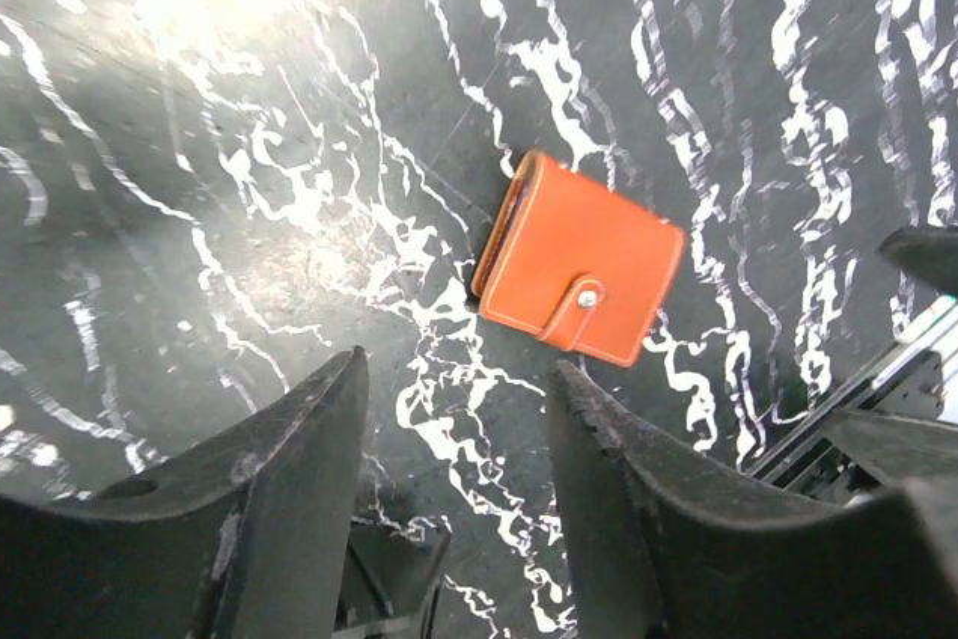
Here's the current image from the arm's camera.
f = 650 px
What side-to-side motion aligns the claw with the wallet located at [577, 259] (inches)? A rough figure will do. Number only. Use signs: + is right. +2
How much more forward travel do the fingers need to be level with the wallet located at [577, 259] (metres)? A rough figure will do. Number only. 0.13
